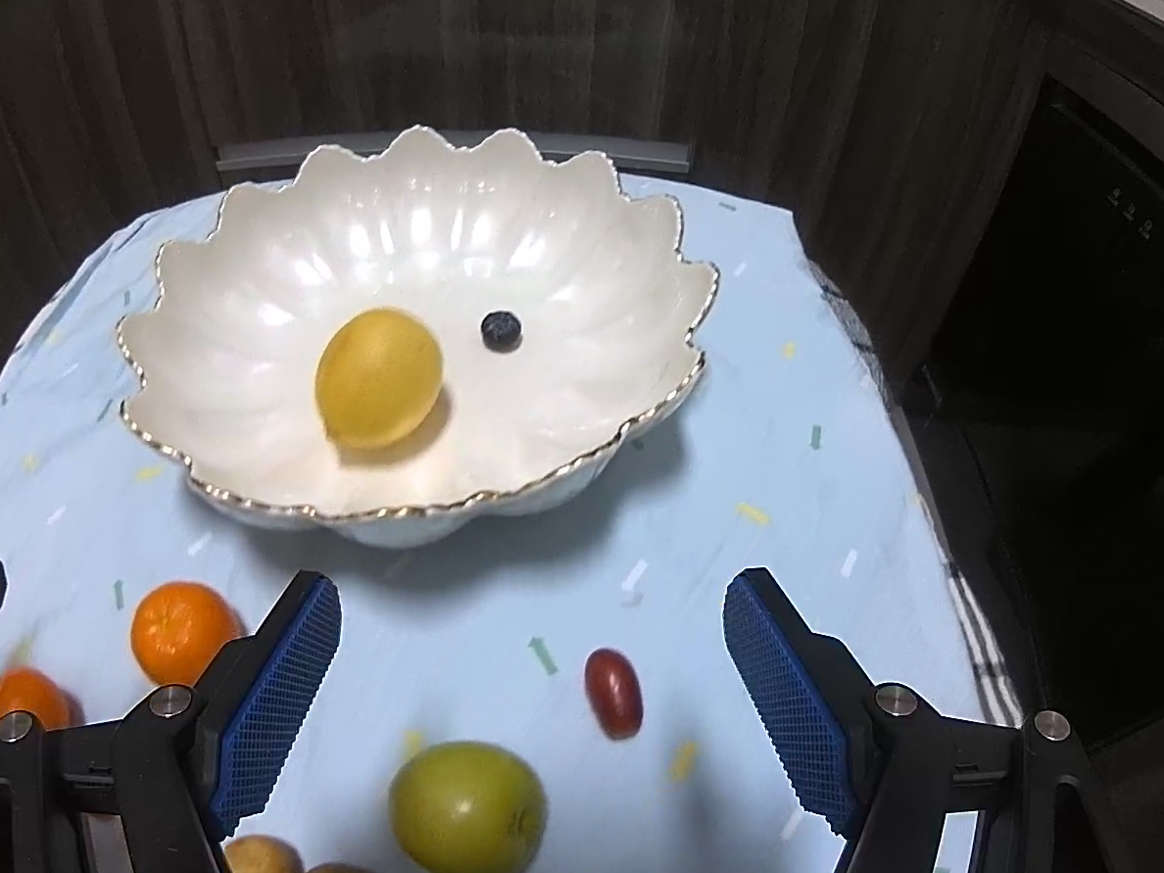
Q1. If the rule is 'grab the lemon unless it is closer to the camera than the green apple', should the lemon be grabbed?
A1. yes

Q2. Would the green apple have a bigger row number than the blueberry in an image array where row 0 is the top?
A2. yes

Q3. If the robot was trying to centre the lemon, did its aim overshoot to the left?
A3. no

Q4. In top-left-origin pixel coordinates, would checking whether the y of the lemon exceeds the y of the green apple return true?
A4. no

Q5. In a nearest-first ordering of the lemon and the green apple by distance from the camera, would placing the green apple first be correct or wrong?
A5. correct

